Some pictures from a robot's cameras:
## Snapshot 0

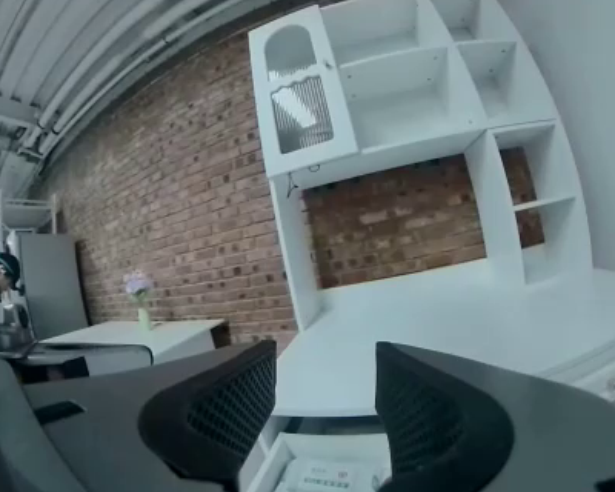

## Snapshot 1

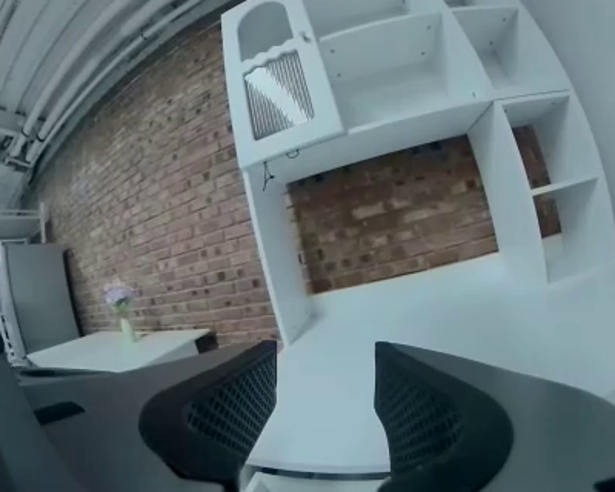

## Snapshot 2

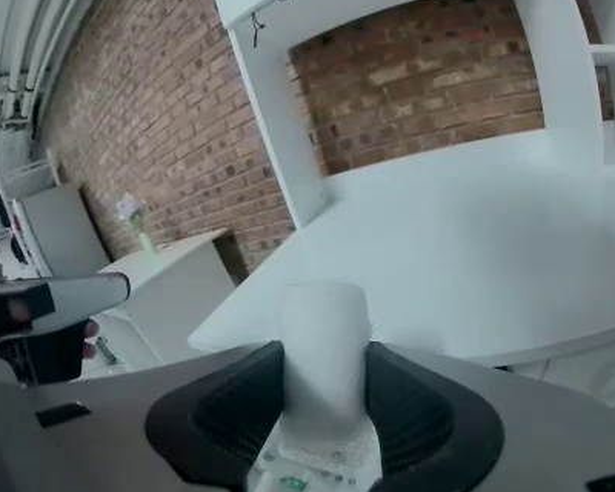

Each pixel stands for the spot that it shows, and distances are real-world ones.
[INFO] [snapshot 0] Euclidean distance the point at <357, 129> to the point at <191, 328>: 1.157 meters
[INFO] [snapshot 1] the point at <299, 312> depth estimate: 0.729 meters
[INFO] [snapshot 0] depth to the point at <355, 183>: 0.925 meters
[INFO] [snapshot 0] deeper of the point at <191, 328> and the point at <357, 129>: The point at <191, 328>
